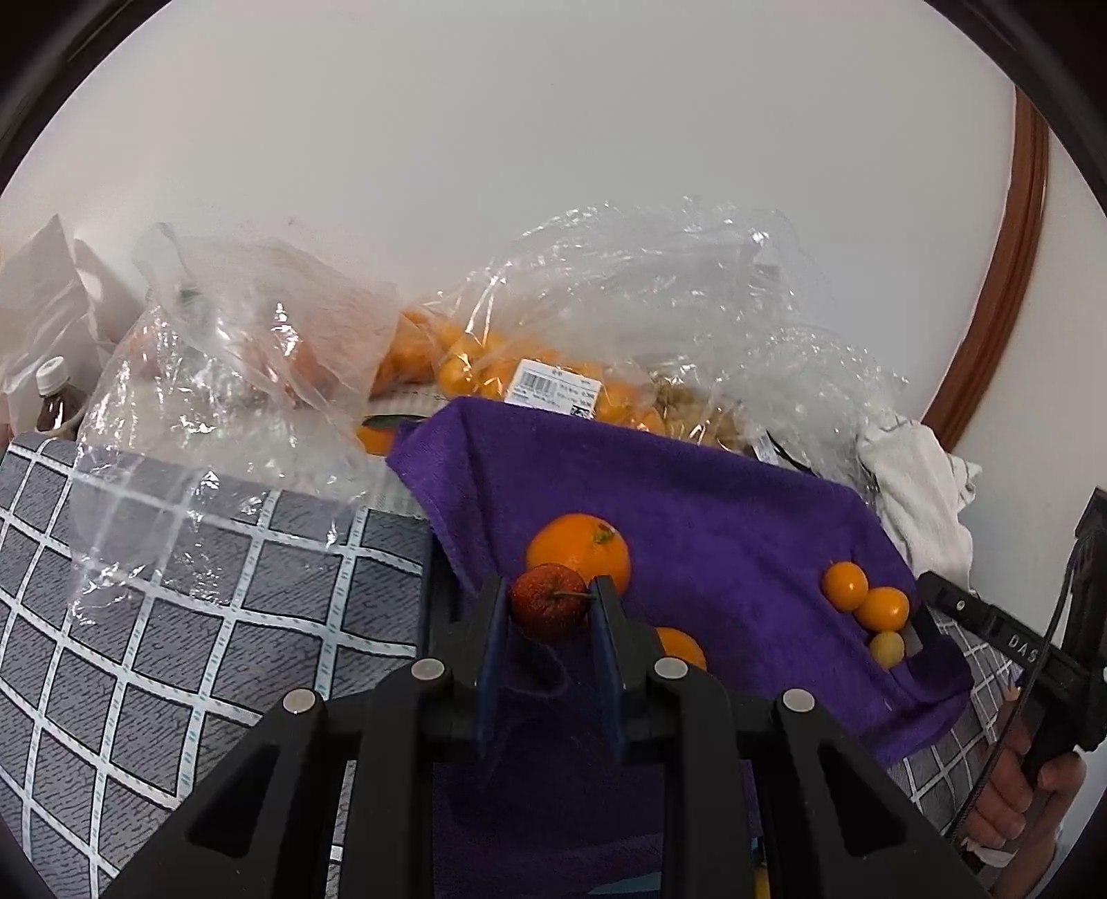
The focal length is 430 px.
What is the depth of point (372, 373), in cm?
19.8
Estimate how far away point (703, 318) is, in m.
0.333
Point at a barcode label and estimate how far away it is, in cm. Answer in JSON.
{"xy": [554, 391], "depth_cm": 28.0}
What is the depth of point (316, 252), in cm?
28.3
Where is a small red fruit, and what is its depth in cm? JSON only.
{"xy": [551, 600], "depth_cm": 11.0}
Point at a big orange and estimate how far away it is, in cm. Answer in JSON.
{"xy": [580, 547], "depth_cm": 15.9}
